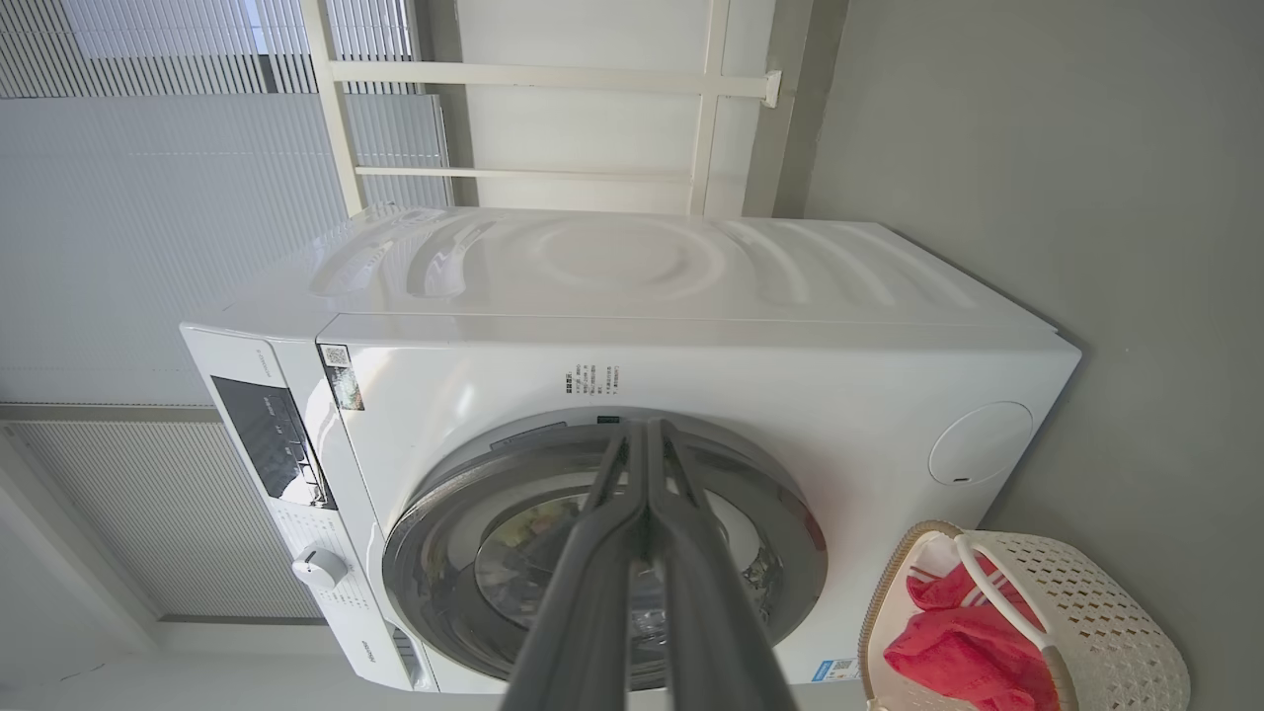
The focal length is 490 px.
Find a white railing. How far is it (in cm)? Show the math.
Position in the image: (708, 85)
Endpoints: (322, 107), (716, 107)
Size in pixels = 716 − 322 = 394 px
Real size ≈ 77.2 cm
Depth = focal length × real size ÷ size in pixels = 490 × 77.2 ÷ 394 = 96.0 cm
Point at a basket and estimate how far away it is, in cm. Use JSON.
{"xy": [1112, 658], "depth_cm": 32.5}
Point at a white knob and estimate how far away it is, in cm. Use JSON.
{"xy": [318, 566], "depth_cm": 51.2}
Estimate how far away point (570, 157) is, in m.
1.066
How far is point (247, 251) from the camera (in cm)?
114.5
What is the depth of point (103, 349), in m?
1.258
